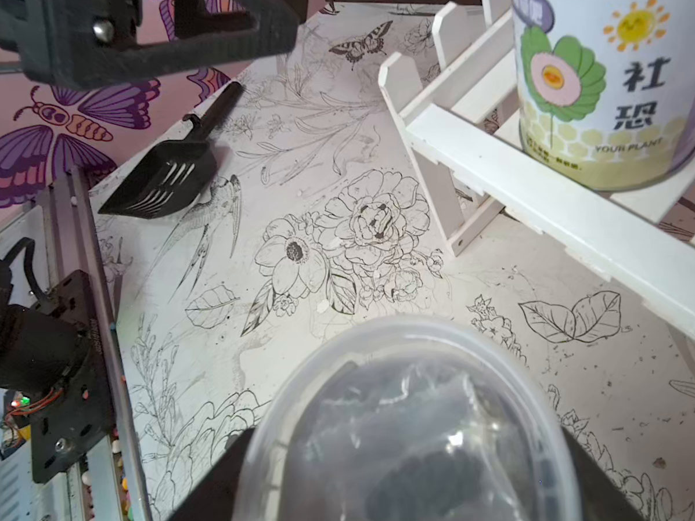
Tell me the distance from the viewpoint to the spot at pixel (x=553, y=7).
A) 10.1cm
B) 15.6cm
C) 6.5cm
A)
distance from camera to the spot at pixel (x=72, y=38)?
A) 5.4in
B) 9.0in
A)
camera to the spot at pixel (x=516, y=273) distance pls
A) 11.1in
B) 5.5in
A)
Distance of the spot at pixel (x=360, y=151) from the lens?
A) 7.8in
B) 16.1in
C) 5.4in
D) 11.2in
B)
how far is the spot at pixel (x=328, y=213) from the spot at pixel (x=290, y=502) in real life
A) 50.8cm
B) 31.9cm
B)
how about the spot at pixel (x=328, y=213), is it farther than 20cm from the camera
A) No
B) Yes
B)
